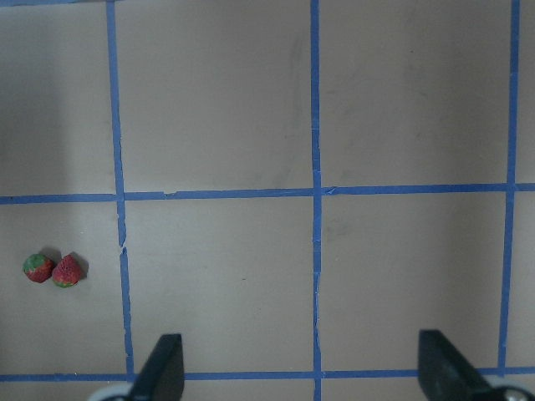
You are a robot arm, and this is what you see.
| forward reach from the fingertips to the strawberry at (x=38, y=266) | 29.5cm |
| side shift to align with the strawberry at (x=38, y=266) | Left: 29.0cm |
